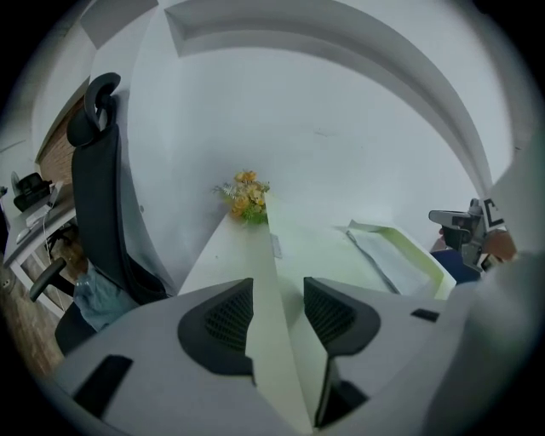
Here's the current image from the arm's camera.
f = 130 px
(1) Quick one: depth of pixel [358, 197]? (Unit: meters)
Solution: 0.502 meters
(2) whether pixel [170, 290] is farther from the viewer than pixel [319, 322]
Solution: yes
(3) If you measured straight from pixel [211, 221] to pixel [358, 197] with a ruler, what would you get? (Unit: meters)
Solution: 0.664 meters
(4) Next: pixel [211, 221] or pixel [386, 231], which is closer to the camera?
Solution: pixel [386, 231]
